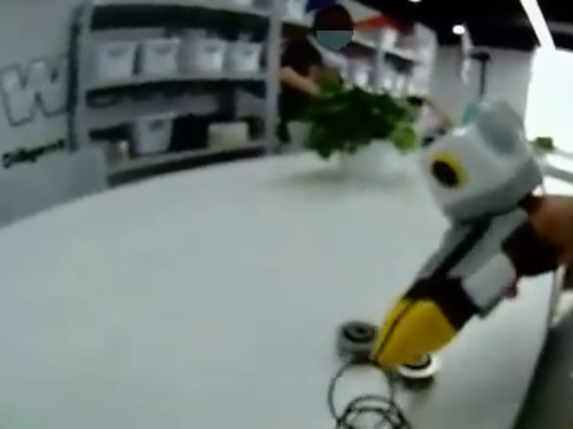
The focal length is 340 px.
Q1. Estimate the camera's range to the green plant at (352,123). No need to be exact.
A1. ~0.9 m

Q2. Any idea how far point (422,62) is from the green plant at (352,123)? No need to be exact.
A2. ~4.0 m

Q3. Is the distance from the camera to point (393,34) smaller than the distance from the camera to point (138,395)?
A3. Nope

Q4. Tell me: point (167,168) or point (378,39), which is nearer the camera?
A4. Point (167,168)

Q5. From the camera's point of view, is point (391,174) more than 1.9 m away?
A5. Nope

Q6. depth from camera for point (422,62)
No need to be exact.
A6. ~4.1 m

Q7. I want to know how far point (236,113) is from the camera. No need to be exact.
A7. ~3.0 m

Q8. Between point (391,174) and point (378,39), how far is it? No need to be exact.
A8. ~2.9 m

